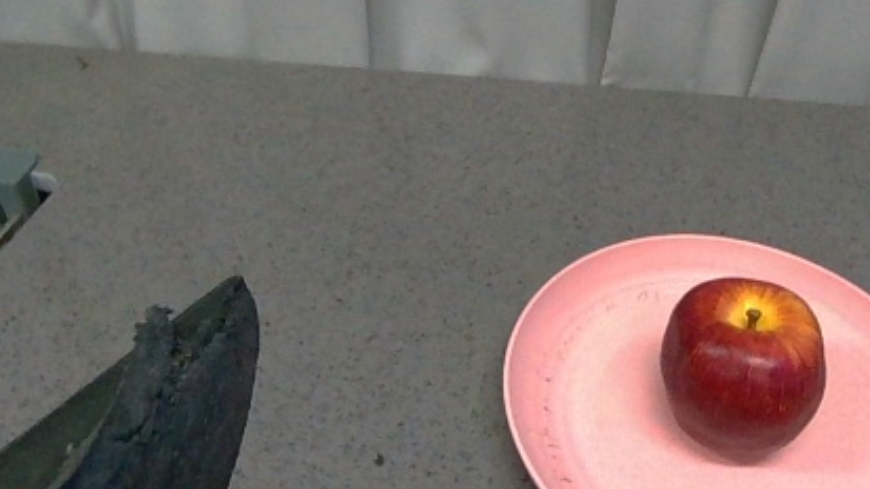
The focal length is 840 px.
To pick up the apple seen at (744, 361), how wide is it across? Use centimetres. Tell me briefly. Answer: Looks like 7.2 cm.
